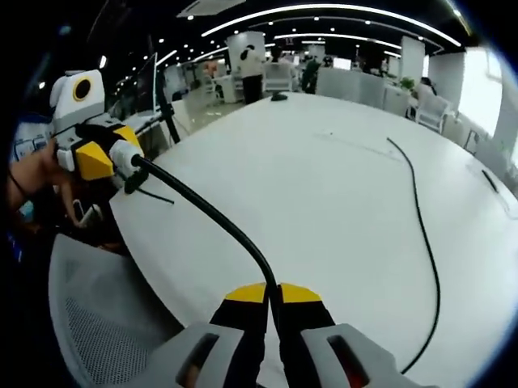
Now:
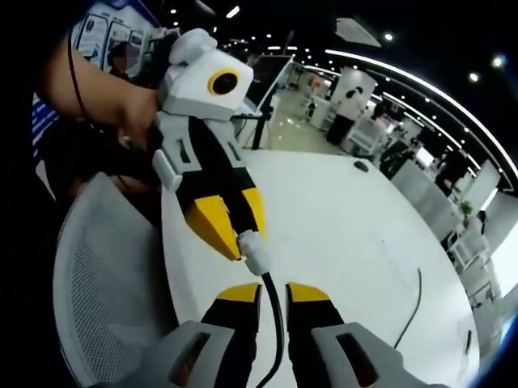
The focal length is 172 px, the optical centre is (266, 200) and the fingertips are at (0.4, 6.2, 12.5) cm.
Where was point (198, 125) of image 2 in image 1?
[82, 126]
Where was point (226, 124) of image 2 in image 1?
[102, 115]
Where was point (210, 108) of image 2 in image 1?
[84, 111]
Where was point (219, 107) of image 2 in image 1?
[89, 106]
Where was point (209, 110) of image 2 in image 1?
[83, 113]
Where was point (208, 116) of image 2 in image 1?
[86, 118]
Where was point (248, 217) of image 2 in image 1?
[115, 137]
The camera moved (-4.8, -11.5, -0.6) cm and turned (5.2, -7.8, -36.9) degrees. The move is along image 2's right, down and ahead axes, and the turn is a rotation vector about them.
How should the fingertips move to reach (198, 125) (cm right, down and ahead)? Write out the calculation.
Match in image 1: (82, 126)
Lens distortion: too large to triangulate
Depth ≈ 14.2 cm
Right of the camera ≈ -6.4 cm
Down from the camera ≈ -7.1 cm
Offset = (right, down, depth) - fingertips = (-6.4, -7.1, 14.2) - (0.4, 6.2, 12.5) = (-6.8, -13.3, 1.7) cm
Is that point where the fingertips would close? no
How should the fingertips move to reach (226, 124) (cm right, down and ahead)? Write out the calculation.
Match in image 1: (102, 115)
Lens distortion: too large to triangulate
Depth ≈ 16.5 cm
Right of the camera ≈ -4.2 cm
Down from the camera ≈ -8.1 cm
Offset = (right, down, depth) - fingertips = (-4.2, -8.1, 16.5) - (0.4, 6.2, 12.5) = (-4.6, -14.3, 4.0) cm
Is that point where the fingertips would close? no
